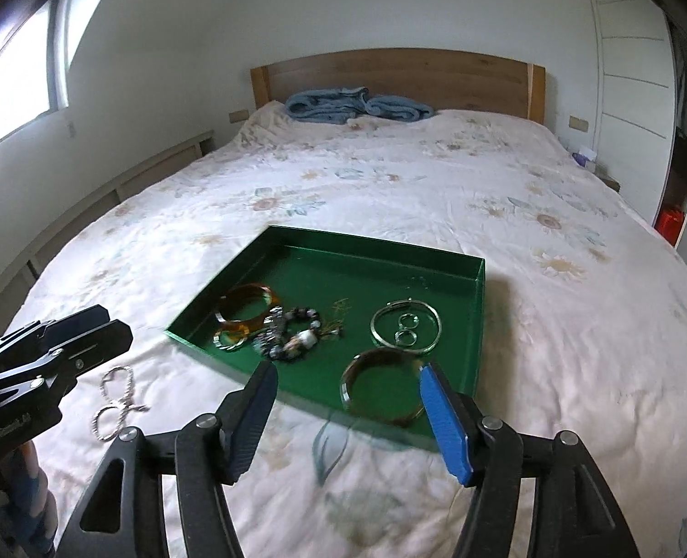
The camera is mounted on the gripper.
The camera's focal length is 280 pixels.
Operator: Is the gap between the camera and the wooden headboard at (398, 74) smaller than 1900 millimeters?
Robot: Yes
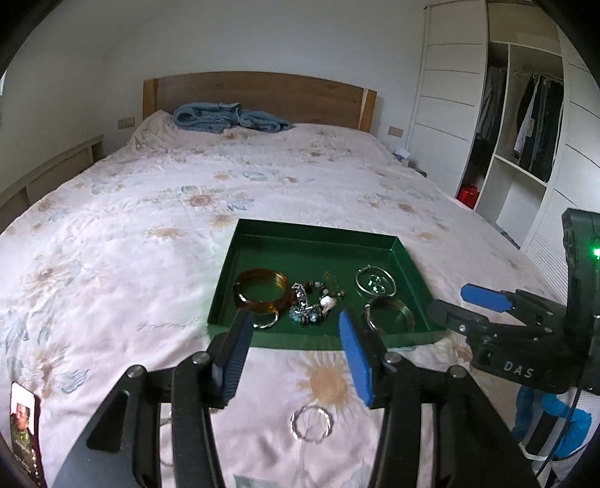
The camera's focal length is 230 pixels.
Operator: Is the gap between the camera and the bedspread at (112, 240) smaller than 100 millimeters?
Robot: No
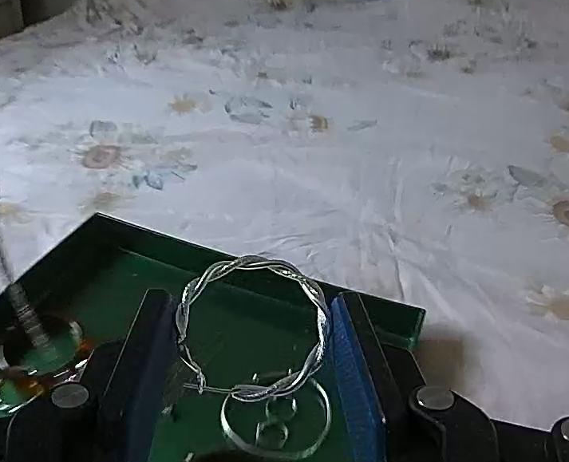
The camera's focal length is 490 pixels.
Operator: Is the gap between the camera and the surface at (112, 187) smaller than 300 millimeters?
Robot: No
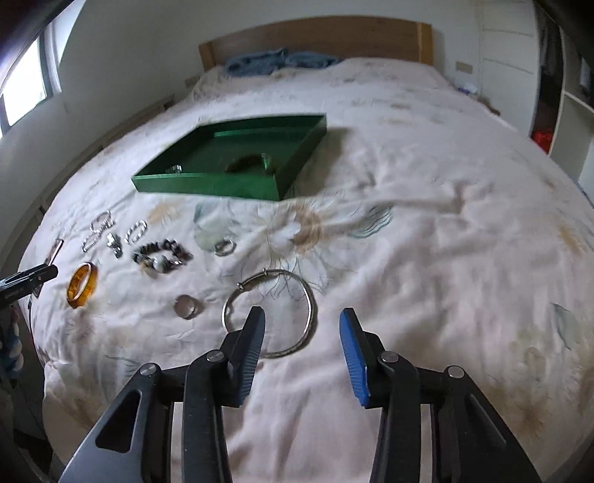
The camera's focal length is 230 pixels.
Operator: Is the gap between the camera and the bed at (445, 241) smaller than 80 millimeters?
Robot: No
